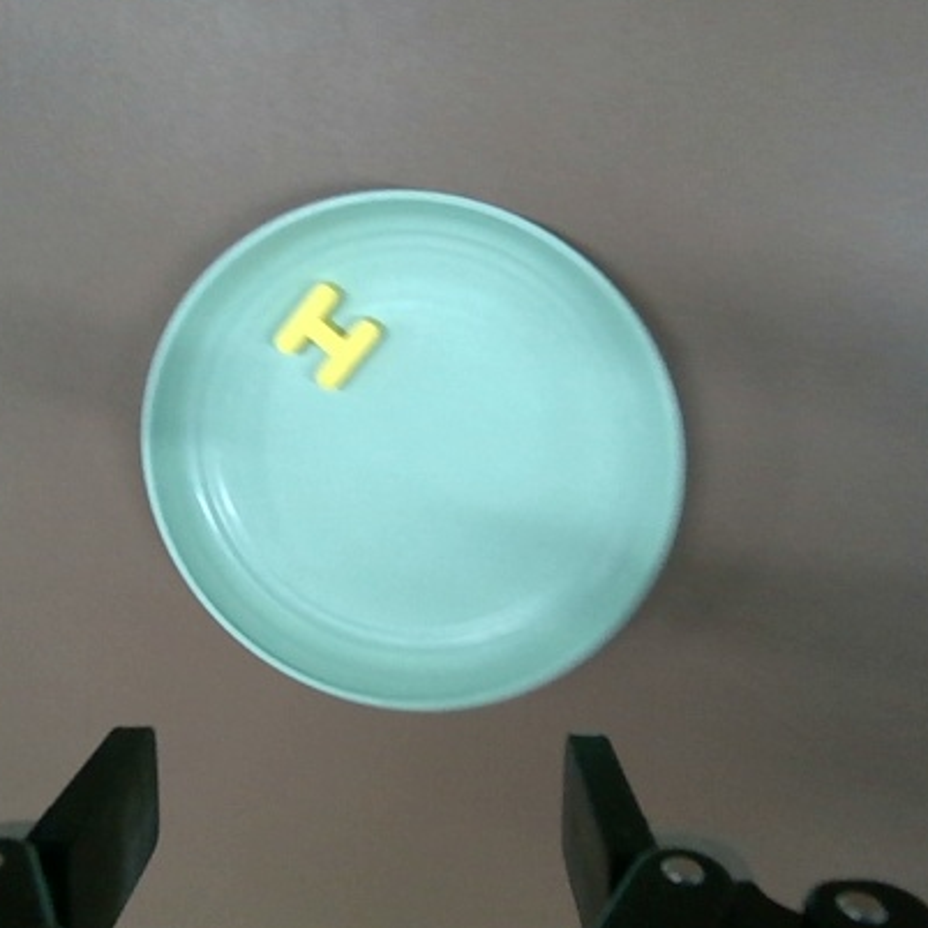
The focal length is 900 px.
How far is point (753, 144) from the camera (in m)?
0.306
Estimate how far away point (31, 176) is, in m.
0.342
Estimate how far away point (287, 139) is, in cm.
32.6
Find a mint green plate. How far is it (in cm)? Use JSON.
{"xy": [432, 532], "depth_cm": 35.7}
